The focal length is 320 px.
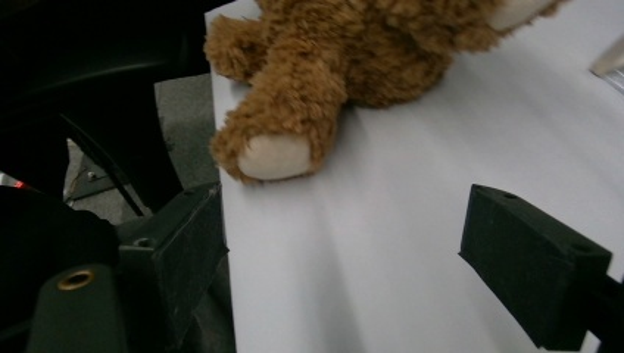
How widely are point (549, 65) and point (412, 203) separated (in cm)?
17.1

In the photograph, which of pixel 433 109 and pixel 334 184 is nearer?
pixel 334 184

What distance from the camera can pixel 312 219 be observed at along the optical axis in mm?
209

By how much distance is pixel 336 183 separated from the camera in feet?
0.730

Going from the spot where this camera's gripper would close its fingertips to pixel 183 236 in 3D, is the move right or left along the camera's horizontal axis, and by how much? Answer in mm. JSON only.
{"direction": "left", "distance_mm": 38}

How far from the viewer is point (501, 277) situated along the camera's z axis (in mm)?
84

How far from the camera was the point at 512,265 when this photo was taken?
8.0 cm

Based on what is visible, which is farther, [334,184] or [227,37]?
[227,37]

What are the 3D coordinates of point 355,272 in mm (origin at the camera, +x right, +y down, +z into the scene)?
(25, 55, 183)

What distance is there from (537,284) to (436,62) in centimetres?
18.8

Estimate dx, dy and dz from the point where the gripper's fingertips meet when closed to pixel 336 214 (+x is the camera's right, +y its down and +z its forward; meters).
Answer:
(0.007, 0.018, 0.096)

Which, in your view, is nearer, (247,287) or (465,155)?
(247,287)

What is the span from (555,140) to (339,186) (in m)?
0.146

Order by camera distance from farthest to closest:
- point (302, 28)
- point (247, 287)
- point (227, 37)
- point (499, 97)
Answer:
point (227, 37) > point (499, 97) > point (302, 28) > point (247, 287)

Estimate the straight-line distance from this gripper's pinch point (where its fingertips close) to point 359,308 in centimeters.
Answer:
8.9

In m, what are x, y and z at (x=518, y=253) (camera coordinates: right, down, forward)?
(0.050, 0.019, 0.077)

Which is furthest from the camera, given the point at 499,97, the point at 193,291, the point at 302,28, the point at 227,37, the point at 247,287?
the point at 227,37

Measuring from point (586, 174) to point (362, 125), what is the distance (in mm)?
144

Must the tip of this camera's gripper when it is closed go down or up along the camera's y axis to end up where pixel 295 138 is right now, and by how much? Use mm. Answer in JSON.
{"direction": "up", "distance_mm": 29}

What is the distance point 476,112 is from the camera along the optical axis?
23.7cm

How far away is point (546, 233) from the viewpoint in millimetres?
70

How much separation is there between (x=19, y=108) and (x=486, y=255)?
0.404 m

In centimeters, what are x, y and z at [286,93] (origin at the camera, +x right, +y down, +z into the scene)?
(-1.5, -4.8, 18.3)

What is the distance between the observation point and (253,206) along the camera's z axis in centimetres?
22.2

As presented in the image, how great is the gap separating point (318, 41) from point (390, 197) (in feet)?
0.368

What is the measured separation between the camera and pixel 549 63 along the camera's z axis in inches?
9.95

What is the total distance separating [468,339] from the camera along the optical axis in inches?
6.06
